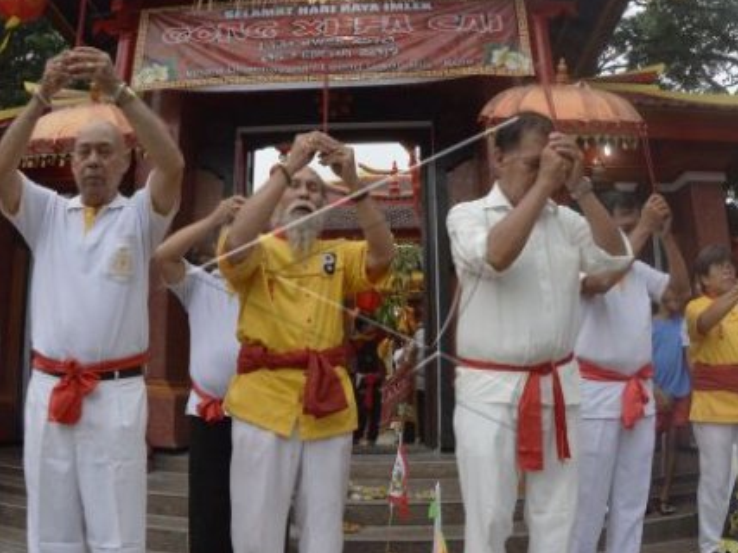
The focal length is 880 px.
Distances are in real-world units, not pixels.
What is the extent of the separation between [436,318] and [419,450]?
3.37 ft

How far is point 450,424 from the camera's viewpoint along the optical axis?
6.52 metres

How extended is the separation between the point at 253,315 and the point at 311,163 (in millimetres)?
597

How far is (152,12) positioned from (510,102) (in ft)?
9.58

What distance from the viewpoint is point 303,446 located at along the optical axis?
317cm

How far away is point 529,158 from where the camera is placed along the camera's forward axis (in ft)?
9.75

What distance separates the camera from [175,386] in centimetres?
670

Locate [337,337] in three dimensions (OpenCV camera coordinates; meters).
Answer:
(-0.12, 0.23, 3.26)

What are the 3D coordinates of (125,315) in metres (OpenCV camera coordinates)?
(-0.86, 0.14, 3.08)

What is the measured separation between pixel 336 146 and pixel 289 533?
253cm

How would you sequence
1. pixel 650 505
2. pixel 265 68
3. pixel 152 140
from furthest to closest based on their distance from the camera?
pixel 265 68 → pixel 650 505 → pixel 152 140

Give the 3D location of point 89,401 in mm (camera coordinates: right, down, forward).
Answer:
(-957, 427, 3001)

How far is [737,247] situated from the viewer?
7.97 metres

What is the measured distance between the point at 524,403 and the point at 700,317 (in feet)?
6.27

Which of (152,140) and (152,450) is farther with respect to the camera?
(152,450)

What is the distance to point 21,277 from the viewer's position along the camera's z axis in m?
8.37

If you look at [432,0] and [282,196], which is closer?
[282,196]

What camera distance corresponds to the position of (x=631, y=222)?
13.9 feet

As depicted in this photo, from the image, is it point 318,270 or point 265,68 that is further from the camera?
point 265,68

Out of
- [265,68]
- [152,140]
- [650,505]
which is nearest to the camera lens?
[152,140]

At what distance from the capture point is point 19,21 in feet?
21.3

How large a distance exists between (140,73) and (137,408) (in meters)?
4.08

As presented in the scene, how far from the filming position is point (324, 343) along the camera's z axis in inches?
126
